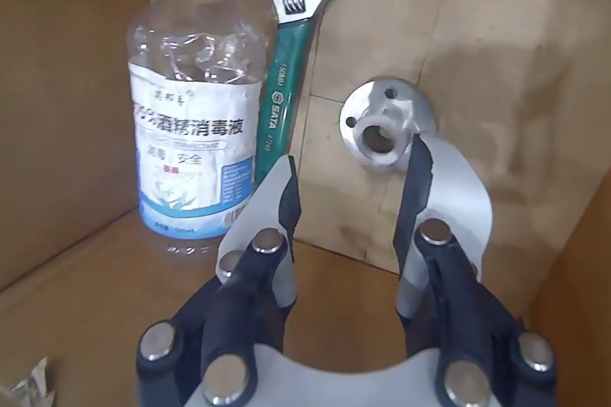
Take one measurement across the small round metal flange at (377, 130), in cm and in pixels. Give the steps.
Actual size ≈ 5.4 cm
Edges: (356, 158), (414, 85)
Size in the image = √((414 − 356)² + (158 − 85)²) = 93 px
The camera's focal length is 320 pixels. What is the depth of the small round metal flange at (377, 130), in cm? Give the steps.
Distance = focal length × actual size / size in the image = 320 × 5.4 / 93 = 18.6 cm
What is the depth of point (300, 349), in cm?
17.0
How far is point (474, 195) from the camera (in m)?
0.097
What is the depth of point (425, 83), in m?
0.175
